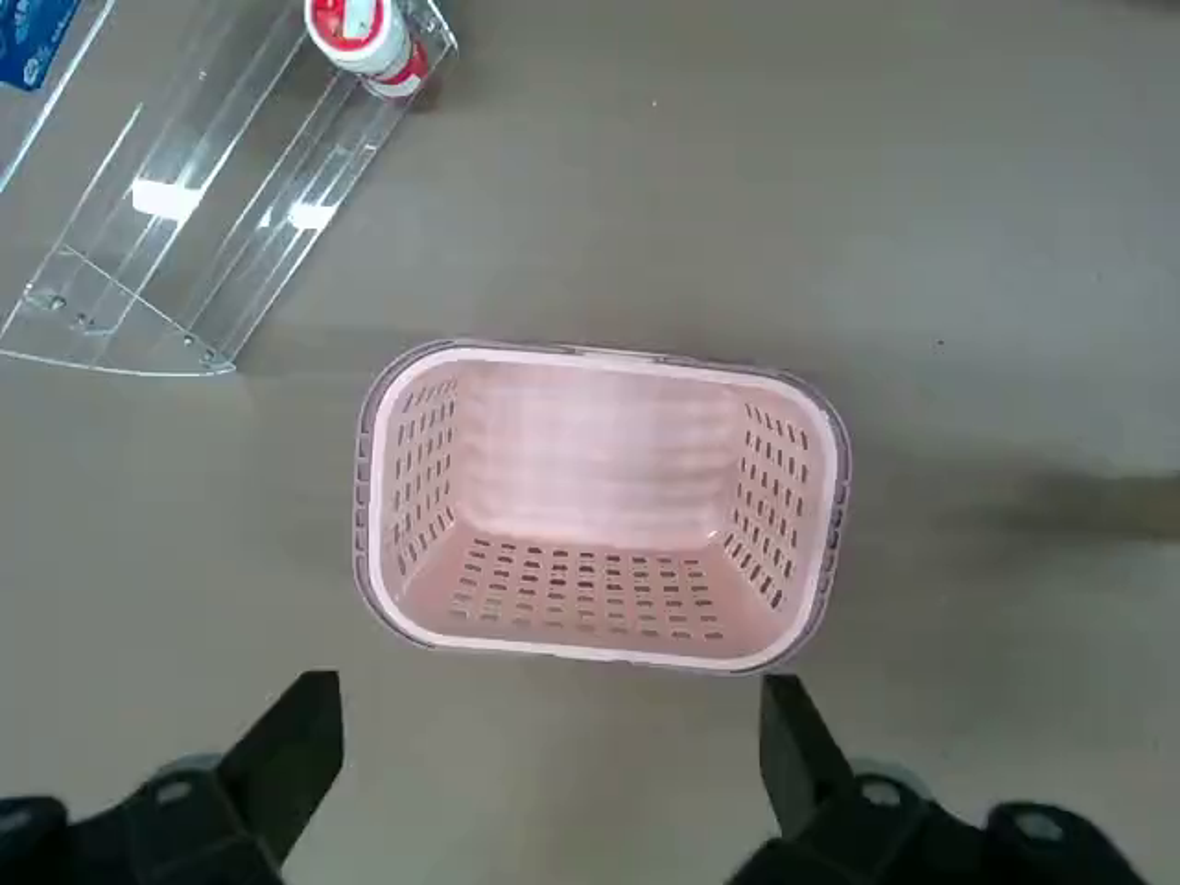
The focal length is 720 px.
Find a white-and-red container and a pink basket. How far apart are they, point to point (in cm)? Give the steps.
White-and-red container: at (365, 37), depth ~ 42.8 cm
Pink basket: at (566, 502), depth ~ 61.3 cm
Offset across the image ~ 31.5 cm
Depth offset = 61.3 - 42.8 = 18.5 cm
Total distance = sqrt(offset across the image**2 + depth offset**2) = sqrt(31.5**2 + 18.5**2) = 36.5 cm
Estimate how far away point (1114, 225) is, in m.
0.577
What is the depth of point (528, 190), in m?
0.565
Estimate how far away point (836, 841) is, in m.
0.085
